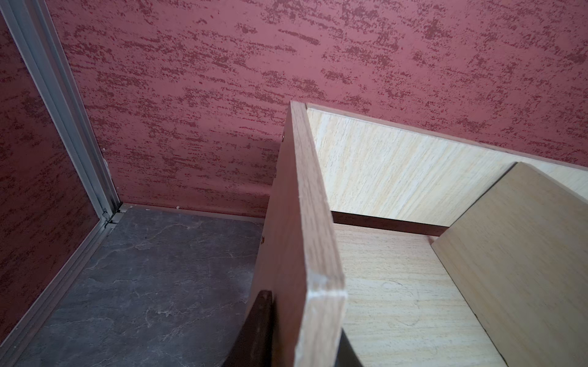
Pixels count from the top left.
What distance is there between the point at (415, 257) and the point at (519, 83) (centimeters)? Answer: 41.4 cm
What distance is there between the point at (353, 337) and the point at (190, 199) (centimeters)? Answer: 47.1 cm
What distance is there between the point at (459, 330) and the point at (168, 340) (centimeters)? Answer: 37.7 cm
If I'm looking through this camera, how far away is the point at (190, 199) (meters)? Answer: 0.510 m
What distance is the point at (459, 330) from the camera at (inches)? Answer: 6.8 in
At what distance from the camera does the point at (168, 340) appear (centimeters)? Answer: 31.5 cm
